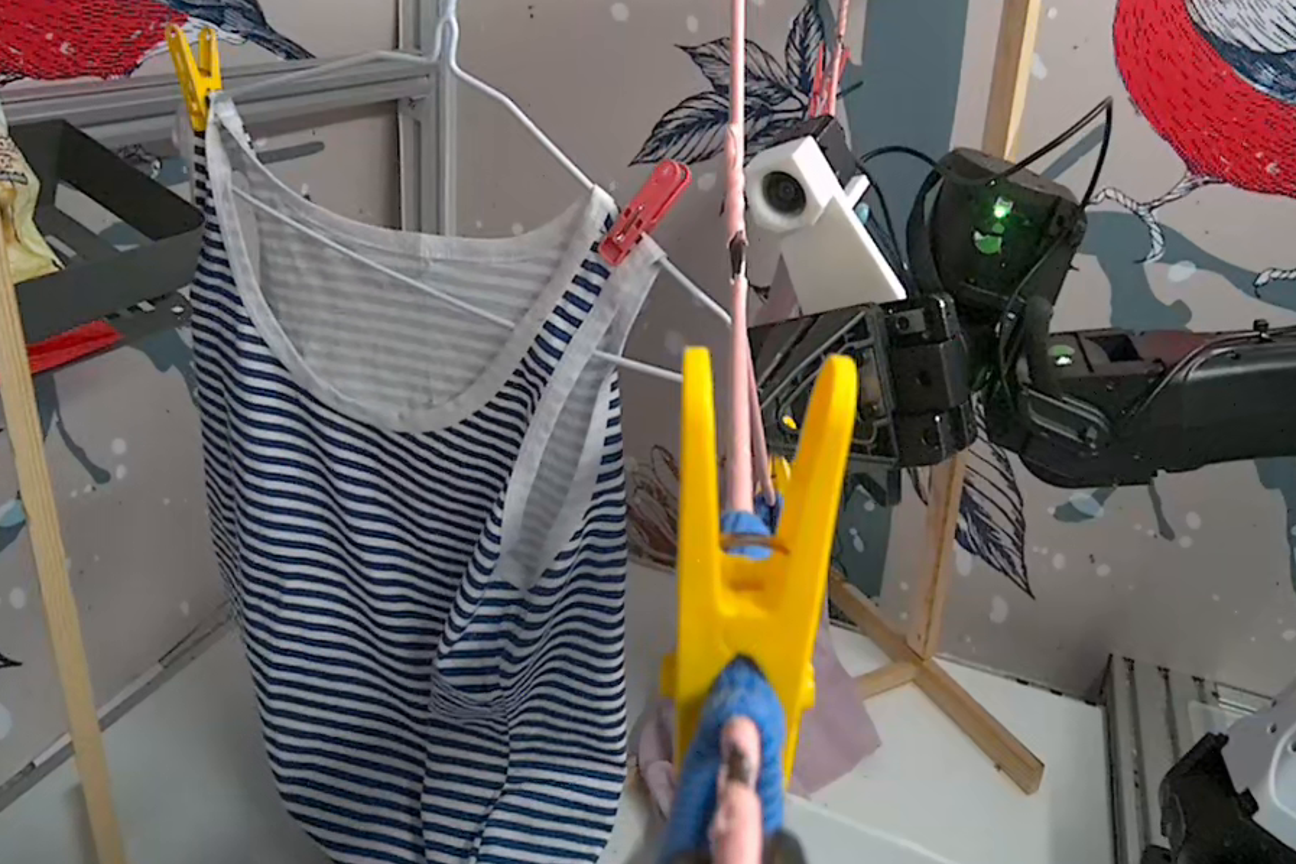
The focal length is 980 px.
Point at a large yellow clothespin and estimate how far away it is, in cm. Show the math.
Position in the image: (749, 601)
Opposite edges: (678, 558), (828, 568)
Span in pixels = √((828 - 678)² + (568 - 558)²) = 150 px
Physical span ≈ 1.7 cm
Depth = focal length · physical span / span in pixels = 980 · 1.7 / 150 = 11.1 cm
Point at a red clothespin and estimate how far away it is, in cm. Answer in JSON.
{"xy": [633, 223], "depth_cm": 44.9}
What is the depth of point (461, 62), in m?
0.935
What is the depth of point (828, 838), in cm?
62.1
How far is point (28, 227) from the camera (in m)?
0.494
